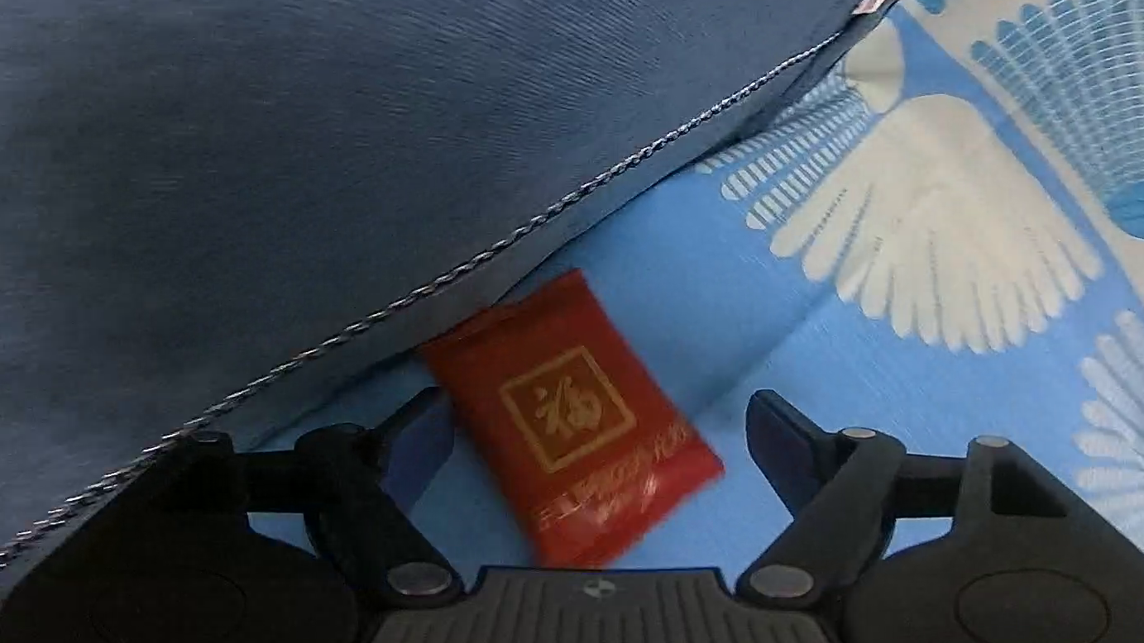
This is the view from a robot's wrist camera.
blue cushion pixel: (373, 30)
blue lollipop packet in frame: no
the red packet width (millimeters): 52
